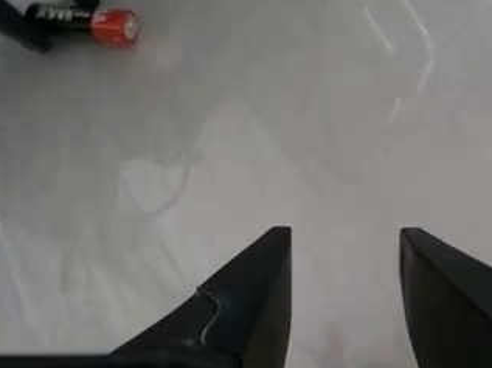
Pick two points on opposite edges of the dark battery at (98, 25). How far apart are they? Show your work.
Actual size ≈ 4.9 cm
Edge pixels: (29, 20), (138, 28)
Apparent size = √((138 - 29)² + (28 - 20)²) = 109 px
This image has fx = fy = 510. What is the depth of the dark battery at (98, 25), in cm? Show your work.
Depth = focal length · actual size / apparent size = 510 · 4.9 / 109 = 22.9 cm
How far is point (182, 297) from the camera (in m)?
0.169
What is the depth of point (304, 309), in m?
0.160
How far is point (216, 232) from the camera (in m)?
0.177
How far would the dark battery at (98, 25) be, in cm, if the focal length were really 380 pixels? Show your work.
Depth = focal length · actual size / apparent size = 380 · 4.9 / 109 = 17.1 cm
